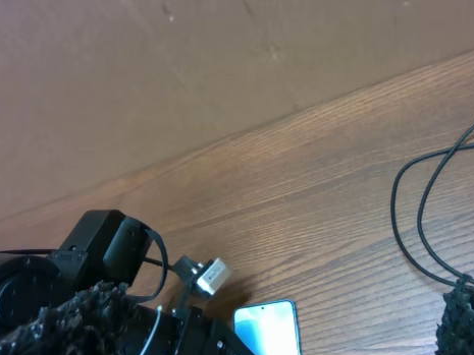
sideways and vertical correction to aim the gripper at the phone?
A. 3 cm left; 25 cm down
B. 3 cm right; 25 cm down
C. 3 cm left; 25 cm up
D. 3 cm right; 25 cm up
A
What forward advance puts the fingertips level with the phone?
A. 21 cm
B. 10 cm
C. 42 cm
A
